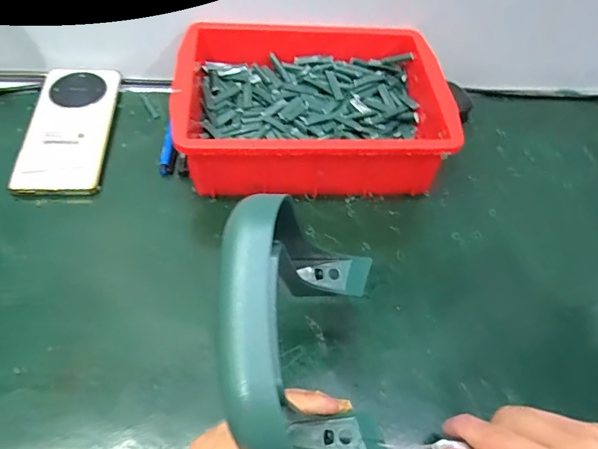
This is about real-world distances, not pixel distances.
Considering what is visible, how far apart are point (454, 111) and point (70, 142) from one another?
356 millimetres

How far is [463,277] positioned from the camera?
39.8 cm

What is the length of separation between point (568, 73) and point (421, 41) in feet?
1.102

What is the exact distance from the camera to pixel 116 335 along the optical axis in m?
0.342

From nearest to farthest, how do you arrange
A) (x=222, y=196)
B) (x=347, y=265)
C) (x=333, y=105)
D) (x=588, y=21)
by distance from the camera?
1. (x=347, y=265)
2. (x=222, y=196)
3. (x=333, y=105)
4. (x=588, y=21)

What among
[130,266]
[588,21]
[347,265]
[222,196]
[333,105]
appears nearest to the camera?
[347,265]

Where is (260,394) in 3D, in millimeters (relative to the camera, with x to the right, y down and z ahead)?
(-13, 57, 156)

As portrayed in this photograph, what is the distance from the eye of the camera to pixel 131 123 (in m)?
0.472

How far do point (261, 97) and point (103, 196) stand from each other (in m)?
0.186

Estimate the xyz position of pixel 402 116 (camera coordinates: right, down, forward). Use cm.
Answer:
(10.6, -11.0, 46.9)

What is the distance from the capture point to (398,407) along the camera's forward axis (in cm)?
32.7

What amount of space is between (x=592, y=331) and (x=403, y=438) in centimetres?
18.6

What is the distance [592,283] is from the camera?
40.7 cm

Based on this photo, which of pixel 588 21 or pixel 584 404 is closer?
pixel 584 404

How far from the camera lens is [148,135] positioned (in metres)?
0.465

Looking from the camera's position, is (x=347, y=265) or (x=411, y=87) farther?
(x=411, y=87)

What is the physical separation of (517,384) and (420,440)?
3.49 inches

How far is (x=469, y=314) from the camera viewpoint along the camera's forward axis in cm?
37.7

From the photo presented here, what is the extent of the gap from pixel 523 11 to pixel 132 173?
0.608 metres

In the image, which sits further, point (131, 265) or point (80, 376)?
point (131, 265)

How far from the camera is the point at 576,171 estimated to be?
48.2 centimetres

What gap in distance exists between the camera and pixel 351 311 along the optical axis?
14.37 inches

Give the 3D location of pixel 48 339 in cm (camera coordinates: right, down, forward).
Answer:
(-18.1, 8.4, 33.4)
